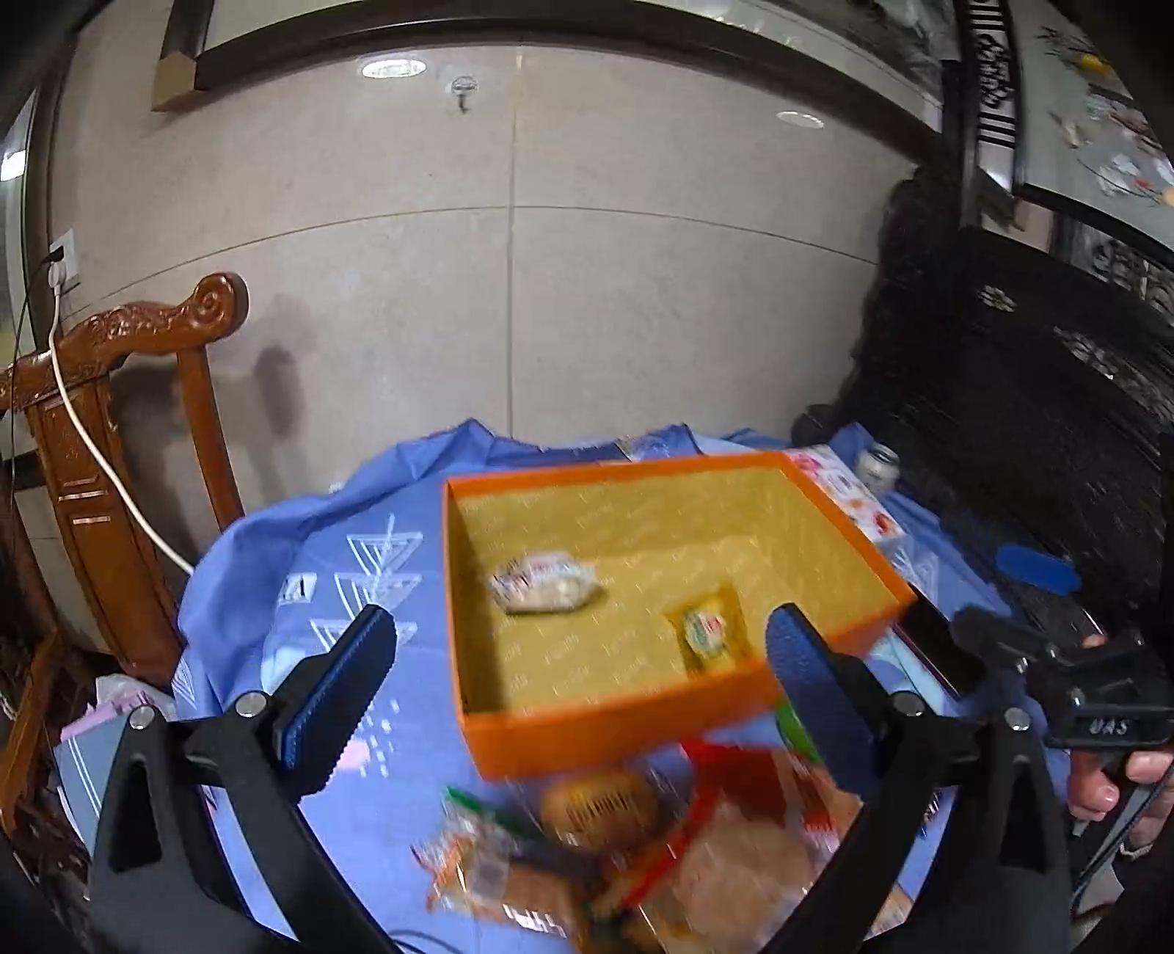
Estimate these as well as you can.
Question: From the camera's angle, does the phone head right if it's pushed at the small yellow packet at (709, 633)?
Answer: no

Question: Should the camera pan left to bring the phone to the centre of the shot?
Answer: no

